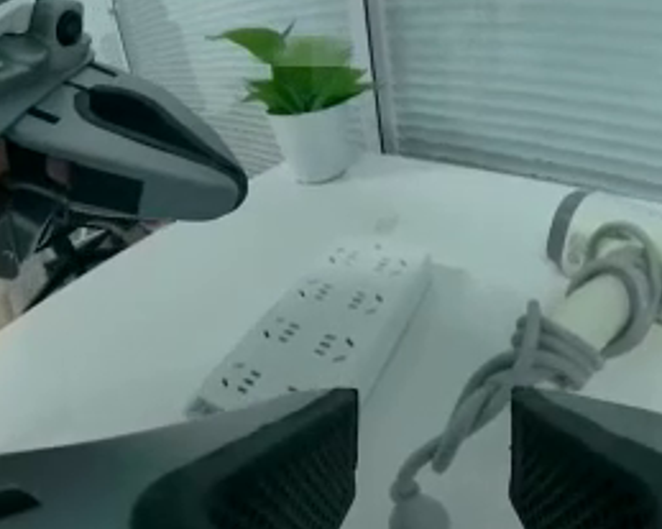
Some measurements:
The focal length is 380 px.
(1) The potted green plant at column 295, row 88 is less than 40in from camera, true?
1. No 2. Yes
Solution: 2
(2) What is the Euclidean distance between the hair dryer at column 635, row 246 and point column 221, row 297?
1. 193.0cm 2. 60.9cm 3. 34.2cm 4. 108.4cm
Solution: 3
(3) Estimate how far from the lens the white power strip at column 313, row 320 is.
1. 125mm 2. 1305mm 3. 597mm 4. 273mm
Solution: 4
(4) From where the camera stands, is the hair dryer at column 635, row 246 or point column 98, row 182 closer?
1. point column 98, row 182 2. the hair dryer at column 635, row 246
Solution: 1
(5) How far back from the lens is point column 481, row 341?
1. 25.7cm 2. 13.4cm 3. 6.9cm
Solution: 1
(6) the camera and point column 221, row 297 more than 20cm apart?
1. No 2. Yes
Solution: 2
